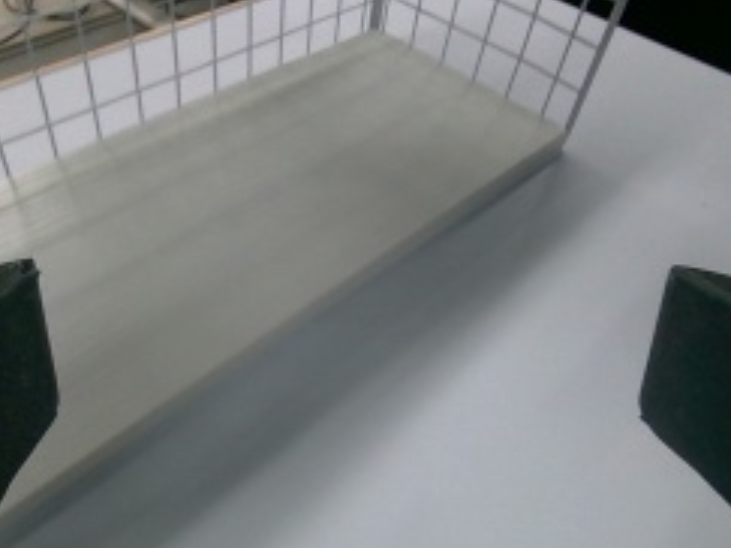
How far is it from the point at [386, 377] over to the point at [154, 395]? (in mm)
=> ~95 millimeters
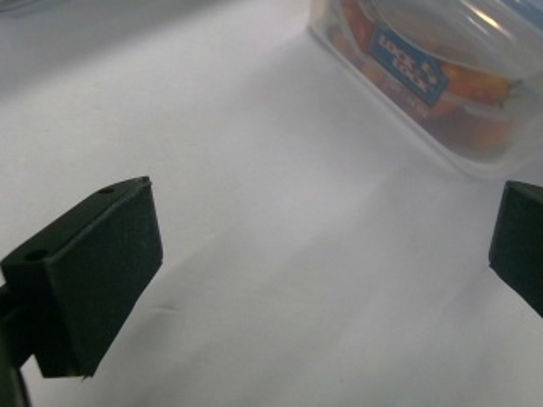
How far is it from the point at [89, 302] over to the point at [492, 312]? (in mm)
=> ~123 millimeters
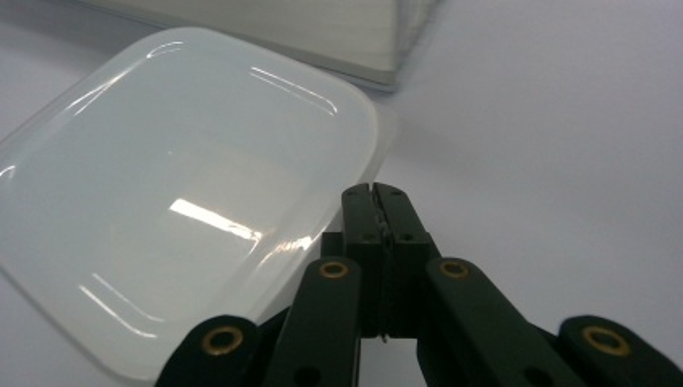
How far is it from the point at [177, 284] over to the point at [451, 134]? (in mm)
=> ~159 millimeters
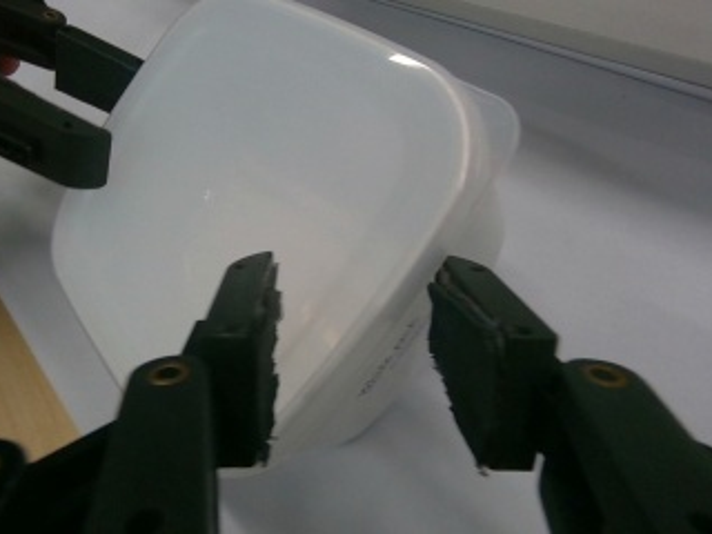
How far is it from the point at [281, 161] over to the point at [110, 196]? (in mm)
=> ~71 millimeters
